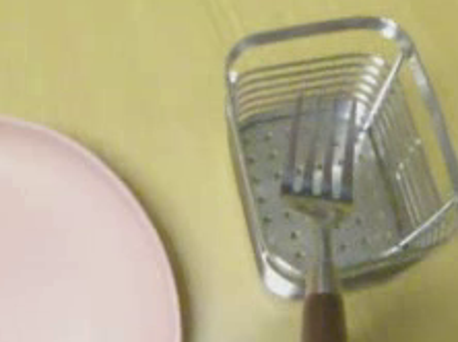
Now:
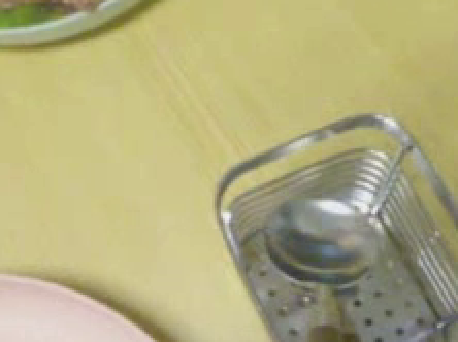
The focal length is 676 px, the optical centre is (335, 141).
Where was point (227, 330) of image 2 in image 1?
[204, 206]
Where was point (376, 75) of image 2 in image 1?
[394, 11]
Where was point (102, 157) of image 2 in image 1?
[129, 36]
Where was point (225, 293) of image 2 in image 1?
[210, 173]
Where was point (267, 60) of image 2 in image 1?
out of view
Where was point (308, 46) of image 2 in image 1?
out of view
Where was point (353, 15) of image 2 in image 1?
out of view
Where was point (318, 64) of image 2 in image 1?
out of view
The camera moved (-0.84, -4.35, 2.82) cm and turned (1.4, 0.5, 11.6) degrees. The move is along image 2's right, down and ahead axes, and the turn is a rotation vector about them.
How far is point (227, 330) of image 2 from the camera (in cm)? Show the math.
In image 1: (204, 206)
Lens distortion: too large to triangulate
Depth ≈ 30.5 cm
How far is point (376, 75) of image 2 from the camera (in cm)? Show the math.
In image 1: (394, 11)
Lens distortion: too large to triangulate
Depth ≈ 38.3 cm
